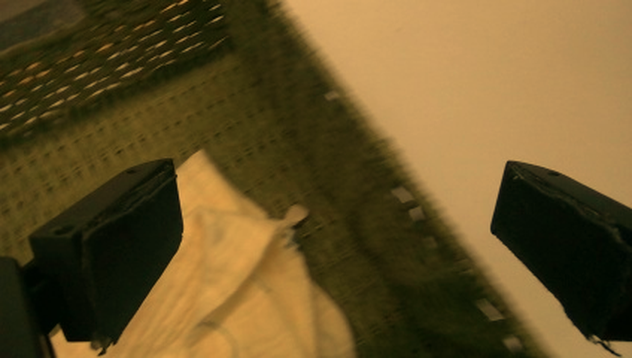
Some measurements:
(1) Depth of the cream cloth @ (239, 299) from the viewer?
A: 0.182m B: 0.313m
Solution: A
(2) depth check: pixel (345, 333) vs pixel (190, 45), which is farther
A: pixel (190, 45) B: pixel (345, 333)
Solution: A
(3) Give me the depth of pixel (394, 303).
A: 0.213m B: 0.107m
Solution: A
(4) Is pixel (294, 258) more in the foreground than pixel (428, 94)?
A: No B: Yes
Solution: B
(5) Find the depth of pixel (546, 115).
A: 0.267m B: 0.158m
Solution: A
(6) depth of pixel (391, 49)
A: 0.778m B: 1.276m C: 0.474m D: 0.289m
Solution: D
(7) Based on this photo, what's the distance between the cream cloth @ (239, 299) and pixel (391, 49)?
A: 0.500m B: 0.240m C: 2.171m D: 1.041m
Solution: B
